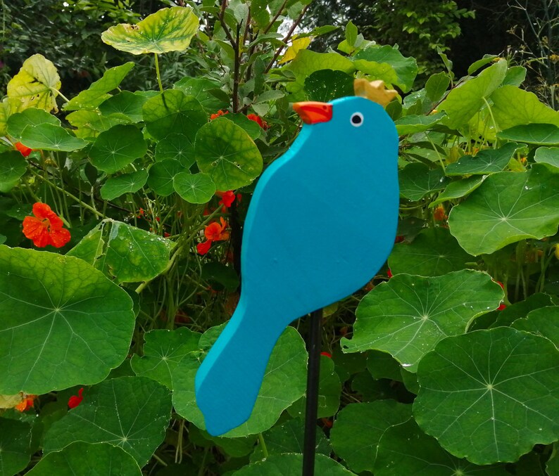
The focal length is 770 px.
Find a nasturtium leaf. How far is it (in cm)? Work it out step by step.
Pixel: (419, 313)
Edge pixels: (341, 341), (498, 285)
Apparent size = √((498 - 341)² + (341 - 285)²) = 167 px
Real size ≈ 14.9 cm
Depth = focal length · real size / apparent size = 770 · 14.9 / 167 = 68.7 cm
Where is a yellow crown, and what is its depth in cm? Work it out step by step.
Pixel: (374, 91)
Edge pixels: (353, 84), (393, 98)
Apparent size = √((393 - 353)² + (98 - 84)²) = 42 px
Real size ≈ 2.7 cm
Depth = focal length · real size / apparent size = 770 · 2.7 / 42 = 49.5 cm
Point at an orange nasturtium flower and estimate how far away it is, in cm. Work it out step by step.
Pixel: (45, 227)
Edge pixels: (33, 214), (63, 245)
Apparent size = √((63 - 33)² + (245 - 214)²) = 43 px
Real size ≈ 4.4 cm
Depth = focal length · real size / apparent size = 770 · 4.4 / 43 = 78.8 cm
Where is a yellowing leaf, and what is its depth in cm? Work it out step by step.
Pixel: (34, 85)
Edge pixels: (18, 112), (48, 60)
Apparent size = √((48 - 18)² + (112 - 60)²) = 60 px
Real size ≈ 7.0 cm
Depth = focal length · real size / apparent size = 770 · 7.0 / 60 = 89.8 cm
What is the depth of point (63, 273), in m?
0.643
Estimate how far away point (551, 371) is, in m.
0.604
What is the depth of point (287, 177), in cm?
48.4
